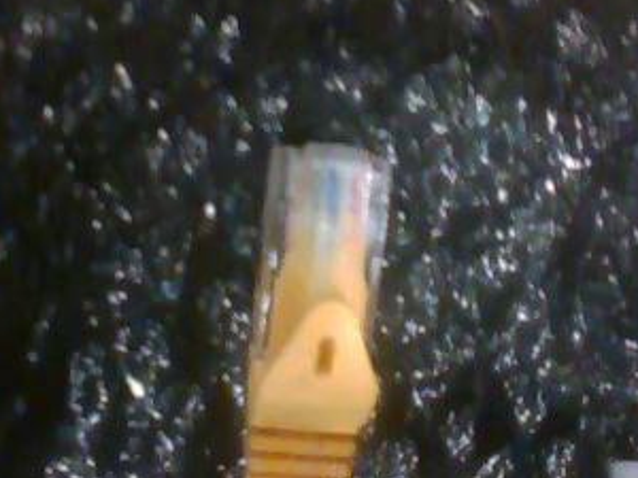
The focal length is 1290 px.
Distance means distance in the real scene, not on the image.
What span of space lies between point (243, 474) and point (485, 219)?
40mm

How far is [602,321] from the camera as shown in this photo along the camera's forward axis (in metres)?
0.14

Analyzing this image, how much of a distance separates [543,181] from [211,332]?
0.126ft

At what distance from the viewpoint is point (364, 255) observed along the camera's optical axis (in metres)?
0.13

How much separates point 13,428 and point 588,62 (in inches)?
2.85

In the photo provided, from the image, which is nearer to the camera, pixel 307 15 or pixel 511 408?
pixel 307 15

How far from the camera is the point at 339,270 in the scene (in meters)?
0.13

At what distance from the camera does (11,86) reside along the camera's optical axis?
12.6 centimetres

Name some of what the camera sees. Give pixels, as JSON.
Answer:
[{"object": "cable", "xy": [307, 396]}]

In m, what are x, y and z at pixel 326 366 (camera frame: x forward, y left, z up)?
(0.125, -0.001, -0.012)

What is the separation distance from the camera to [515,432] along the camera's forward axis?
0.15 m

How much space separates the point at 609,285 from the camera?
140 millimetres

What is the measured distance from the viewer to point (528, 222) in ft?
0.45

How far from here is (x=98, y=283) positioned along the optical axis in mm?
135

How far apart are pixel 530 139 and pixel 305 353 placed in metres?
0.03

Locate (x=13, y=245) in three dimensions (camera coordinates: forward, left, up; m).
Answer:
(0.133, 0.031, -0.001)
